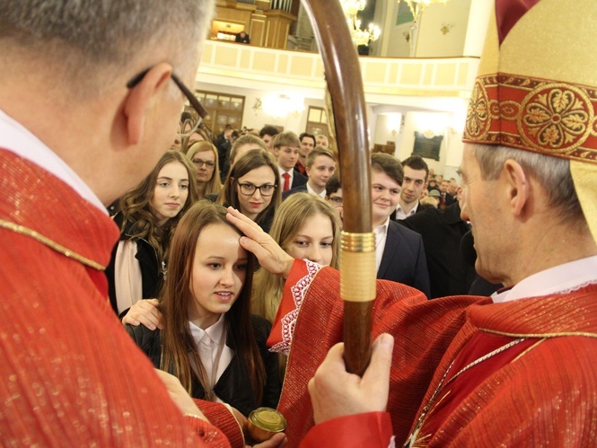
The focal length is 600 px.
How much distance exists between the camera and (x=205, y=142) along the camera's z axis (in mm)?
5178

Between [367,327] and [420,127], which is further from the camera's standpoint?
[420,127]

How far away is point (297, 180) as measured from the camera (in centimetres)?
689

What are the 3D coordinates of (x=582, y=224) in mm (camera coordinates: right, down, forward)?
(613, 2, 1283)

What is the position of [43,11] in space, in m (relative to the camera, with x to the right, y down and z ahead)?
(-0.33, -0.27, 0.77)

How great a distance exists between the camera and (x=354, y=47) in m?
1.07

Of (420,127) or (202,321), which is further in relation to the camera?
(420,127)

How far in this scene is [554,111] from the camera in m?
1.29

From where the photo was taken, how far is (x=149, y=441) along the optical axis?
0.66 m

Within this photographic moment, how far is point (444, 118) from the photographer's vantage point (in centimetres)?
1608

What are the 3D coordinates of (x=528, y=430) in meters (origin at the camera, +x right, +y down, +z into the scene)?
(0.41, 0.37, 1.06)

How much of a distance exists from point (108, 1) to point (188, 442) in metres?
0.57

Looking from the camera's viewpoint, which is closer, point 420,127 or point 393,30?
point 420,127

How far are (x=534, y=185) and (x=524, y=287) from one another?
230 mm

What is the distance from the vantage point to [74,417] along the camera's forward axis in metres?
0.63

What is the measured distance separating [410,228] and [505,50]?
3150 mm

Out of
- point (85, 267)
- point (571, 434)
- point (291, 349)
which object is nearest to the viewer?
point (85, 267)

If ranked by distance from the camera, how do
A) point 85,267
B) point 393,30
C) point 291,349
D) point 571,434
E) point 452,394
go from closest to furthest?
point 85,267, point 571,434, point 452,394, point 291,349, point 393,30

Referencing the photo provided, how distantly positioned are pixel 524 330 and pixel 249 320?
4.47ft

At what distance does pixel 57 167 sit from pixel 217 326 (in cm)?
167

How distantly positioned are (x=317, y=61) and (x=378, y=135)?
9.90 feet

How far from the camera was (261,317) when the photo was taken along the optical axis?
8.72 feet

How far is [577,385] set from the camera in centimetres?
108
